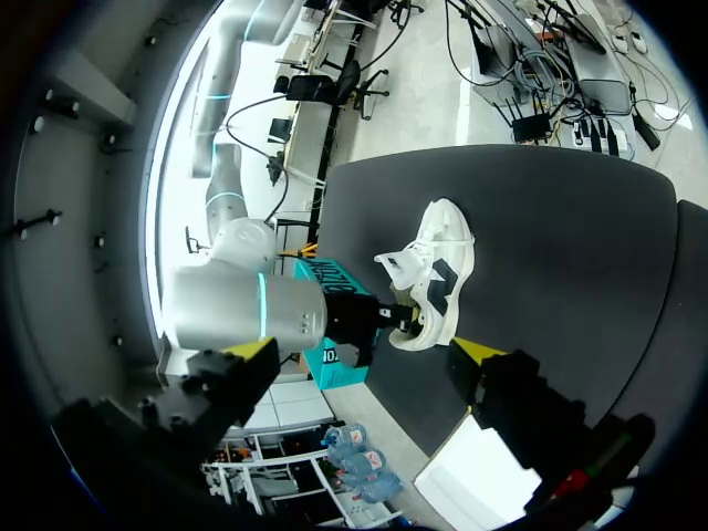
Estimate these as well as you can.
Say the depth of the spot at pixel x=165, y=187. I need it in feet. 7.4 ft.
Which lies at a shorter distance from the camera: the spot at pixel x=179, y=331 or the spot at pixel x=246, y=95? The spot at pixel x=179, y=331.
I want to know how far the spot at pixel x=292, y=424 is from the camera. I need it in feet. 7.7 ft.
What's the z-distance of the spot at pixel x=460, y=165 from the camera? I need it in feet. 1.3 ft.
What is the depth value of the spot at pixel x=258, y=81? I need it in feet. 7.7 ft.
